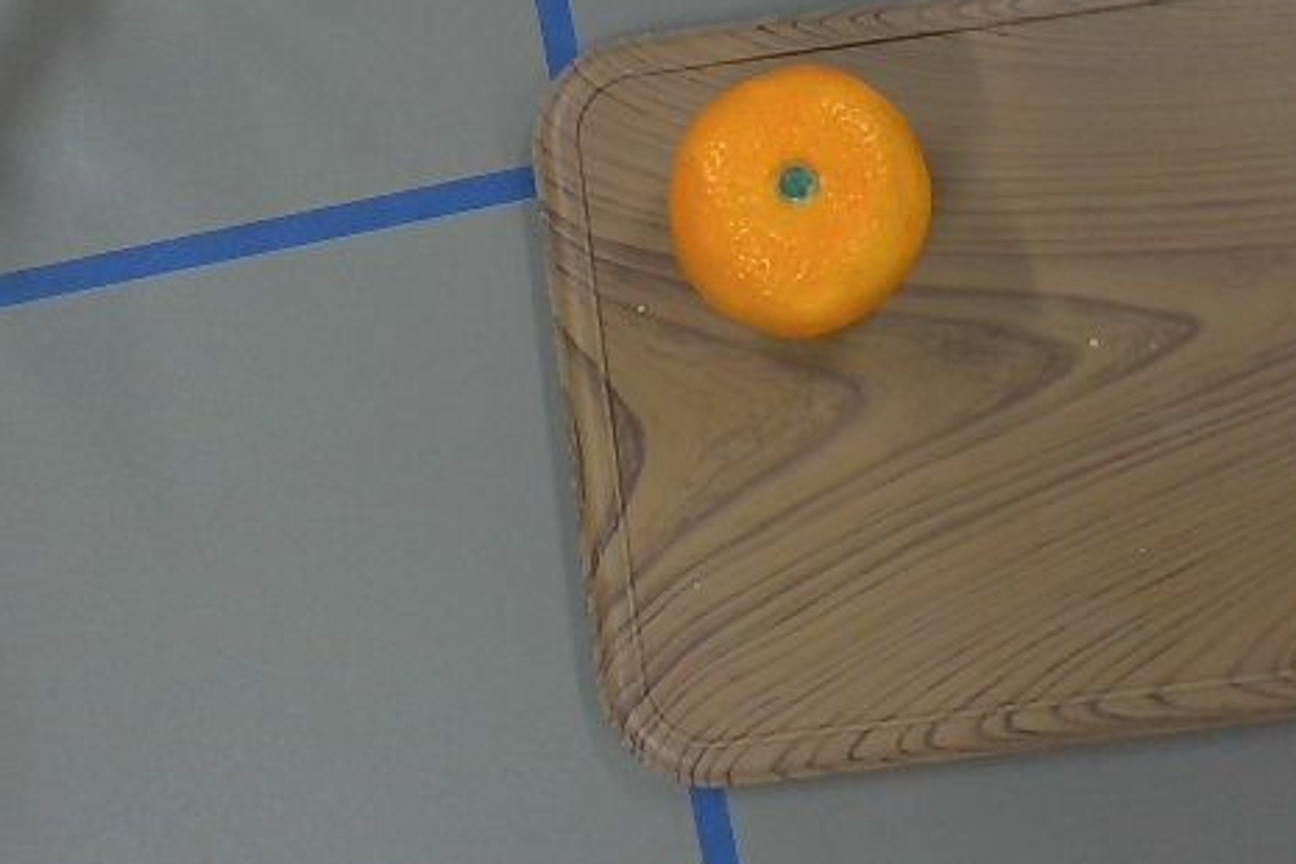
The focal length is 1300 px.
Operator: If you use the orange at (795,176) as a reference, is the tray at (1185,447) on the left or the right in the photo?
Robot: right
Operator: Check this for me: is the orange at (795,176) wider than 10 cm?
Robot: no
Operator: Image question: is the orange at (795,176) up or down from the tray at (1185,447)?
Robot: up
